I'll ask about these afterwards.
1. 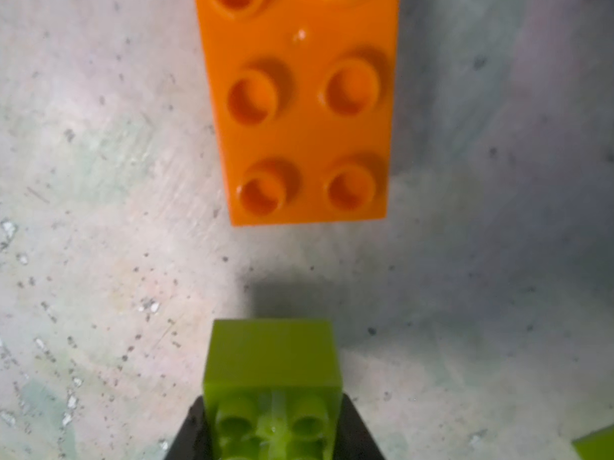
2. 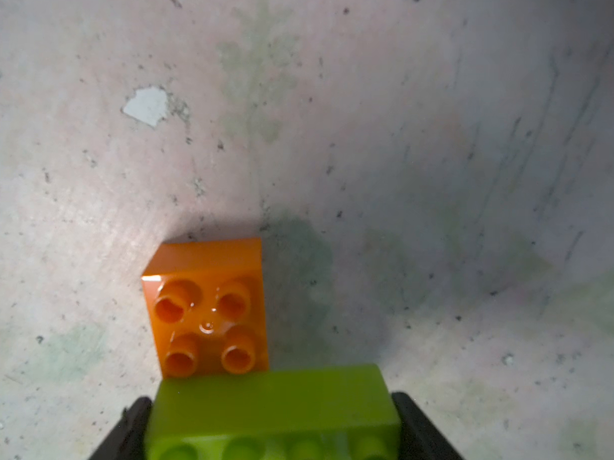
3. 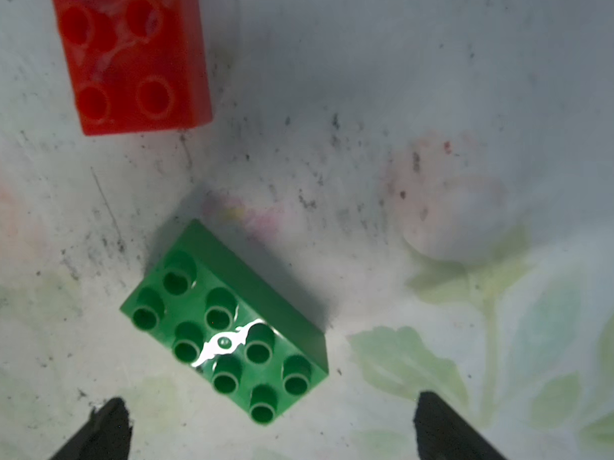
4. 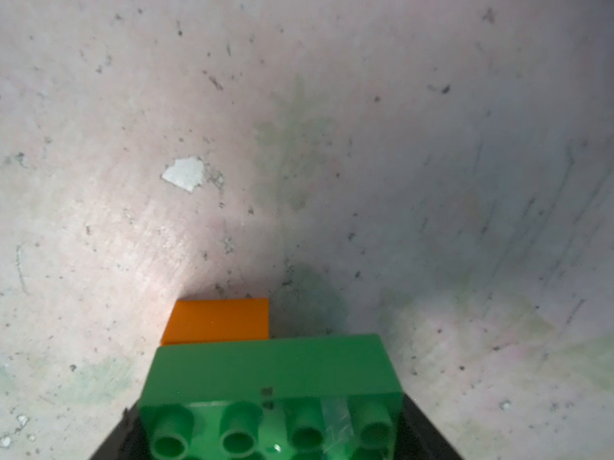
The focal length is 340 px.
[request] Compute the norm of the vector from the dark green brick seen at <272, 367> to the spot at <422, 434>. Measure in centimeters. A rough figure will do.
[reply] 4 centimeters.
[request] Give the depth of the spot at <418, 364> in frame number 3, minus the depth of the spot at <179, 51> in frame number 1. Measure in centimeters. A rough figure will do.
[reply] 6 centimeters.
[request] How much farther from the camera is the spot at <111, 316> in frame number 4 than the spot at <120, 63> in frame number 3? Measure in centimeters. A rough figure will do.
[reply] 4 centimeters.
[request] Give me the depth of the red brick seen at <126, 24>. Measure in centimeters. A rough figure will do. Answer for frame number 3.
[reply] 7 centimeters.
